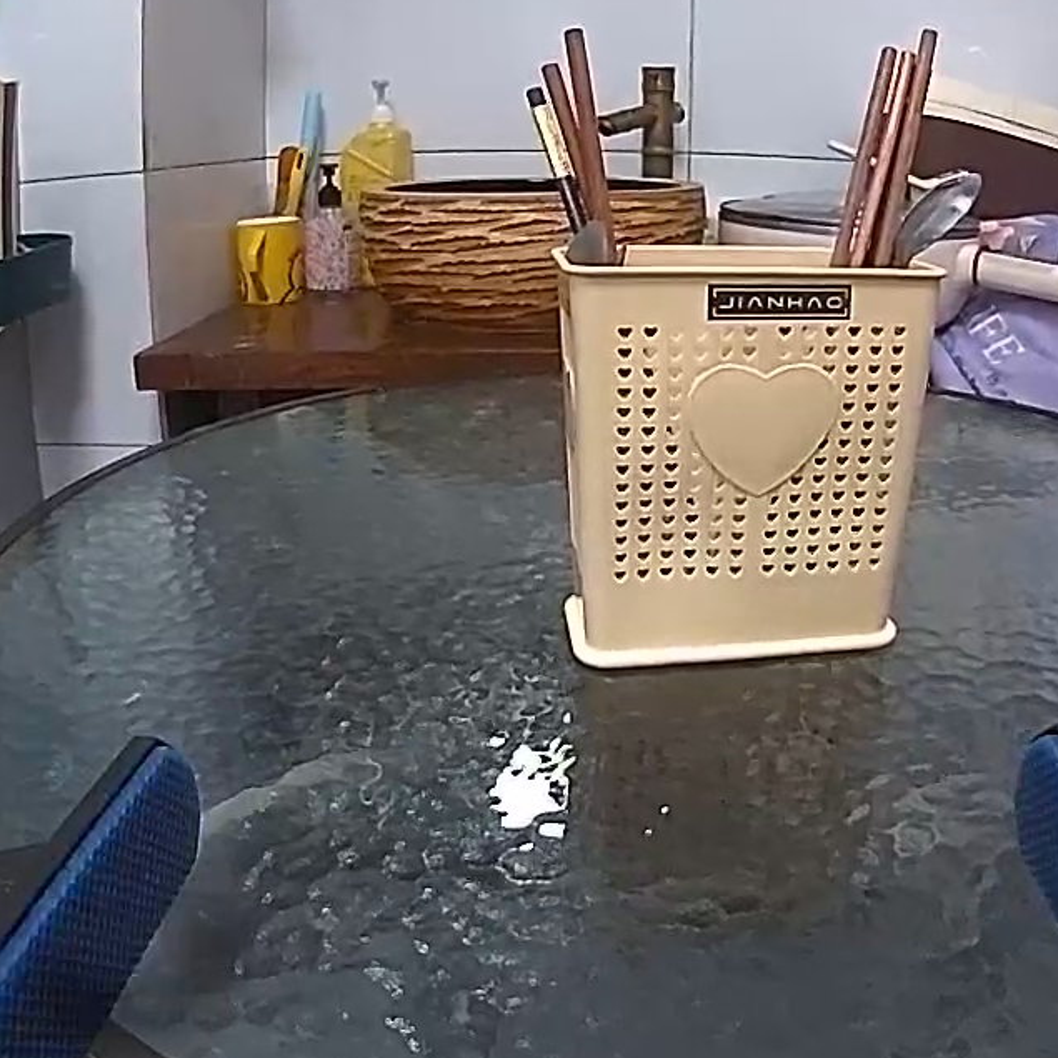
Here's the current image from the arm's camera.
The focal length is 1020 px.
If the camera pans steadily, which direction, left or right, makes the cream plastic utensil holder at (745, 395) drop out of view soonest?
left
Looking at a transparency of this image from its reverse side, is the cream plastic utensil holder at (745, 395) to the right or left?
left
